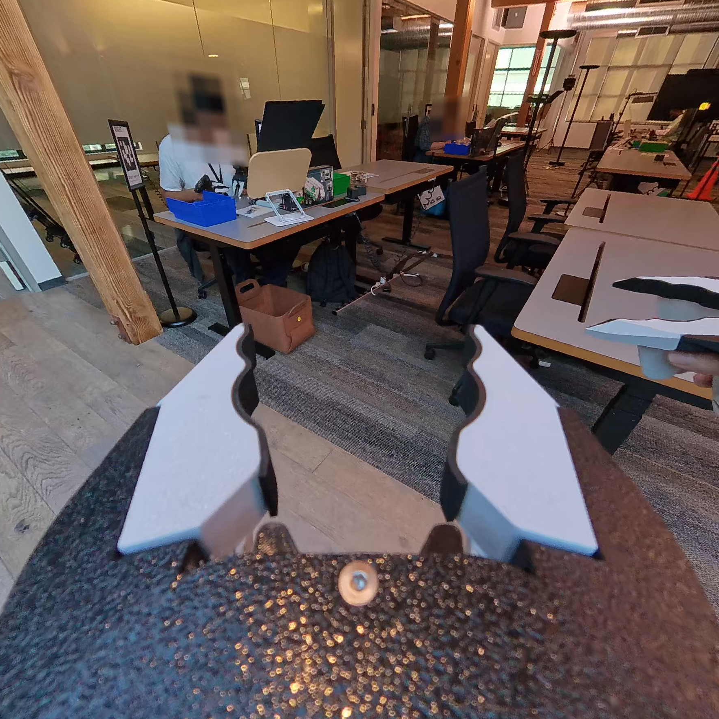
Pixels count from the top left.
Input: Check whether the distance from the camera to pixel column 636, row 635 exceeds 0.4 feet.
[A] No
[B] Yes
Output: [A] No
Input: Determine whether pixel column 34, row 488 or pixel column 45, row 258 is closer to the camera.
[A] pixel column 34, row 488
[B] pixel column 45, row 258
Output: [A] pixel column 34, row 488
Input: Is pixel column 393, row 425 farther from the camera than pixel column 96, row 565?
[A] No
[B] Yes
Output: [B] Yes
